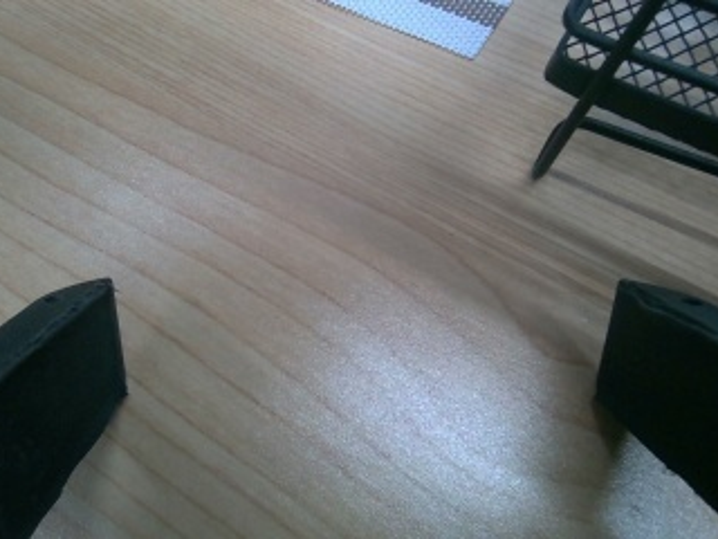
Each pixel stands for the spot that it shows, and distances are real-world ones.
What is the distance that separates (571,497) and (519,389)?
2.1 centimetres

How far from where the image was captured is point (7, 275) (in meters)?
0.103

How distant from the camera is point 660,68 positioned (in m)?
0.088

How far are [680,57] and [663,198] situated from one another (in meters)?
0.048

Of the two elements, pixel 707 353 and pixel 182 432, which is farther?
pixel 182 432

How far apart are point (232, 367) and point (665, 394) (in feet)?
0.246

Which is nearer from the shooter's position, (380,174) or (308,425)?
(308,425)

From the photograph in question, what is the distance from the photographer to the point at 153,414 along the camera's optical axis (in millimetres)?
93

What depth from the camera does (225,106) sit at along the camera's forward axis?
0.128 meters

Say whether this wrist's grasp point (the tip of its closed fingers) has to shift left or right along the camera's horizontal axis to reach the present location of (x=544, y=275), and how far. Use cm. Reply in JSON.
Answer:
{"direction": "right", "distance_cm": 4.2}

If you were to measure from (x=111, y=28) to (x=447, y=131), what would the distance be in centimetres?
10.3

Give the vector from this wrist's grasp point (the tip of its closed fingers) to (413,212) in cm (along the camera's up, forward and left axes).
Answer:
(2.0, 0.5, -1.4)

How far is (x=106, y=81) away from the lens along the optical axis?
129 mm

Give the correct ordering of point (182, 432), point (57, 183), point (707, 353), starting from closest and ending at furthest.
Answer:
point (707, 353)
point (182, 432)
point (57, 183)

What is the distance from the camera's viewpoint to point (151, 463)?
90mm

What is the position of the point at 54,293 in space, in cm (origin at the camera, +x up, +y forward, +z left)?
(-0.4, 7.2, 4.7)

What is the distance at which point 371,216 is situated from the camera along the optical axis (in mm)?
116

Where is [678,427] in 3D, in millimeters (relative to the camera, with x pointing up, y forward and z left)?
(-23, 75, -46)

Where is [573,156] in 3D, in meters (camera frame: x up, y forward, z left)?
(0.029, 0.128, -0.054)

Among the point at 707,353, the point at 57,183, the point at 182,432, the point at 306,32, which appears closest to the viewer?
the point at 707,353

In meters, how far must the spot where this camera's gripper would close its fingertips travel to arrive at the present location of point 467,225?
0.032

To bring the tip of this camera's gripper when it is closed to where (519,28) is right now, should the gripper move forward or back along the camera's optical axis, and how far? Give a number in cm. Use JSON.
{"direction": "forward", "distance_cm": 3.5}

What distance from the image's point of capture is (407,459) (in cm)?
9.4

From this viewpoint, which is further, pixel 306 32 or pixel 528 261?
pixel 306 32

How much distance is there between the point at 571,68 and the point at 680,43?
75 millimetres

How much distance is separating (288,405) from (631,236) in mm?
87

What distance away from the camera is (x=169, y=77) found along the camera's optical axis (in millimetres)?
131
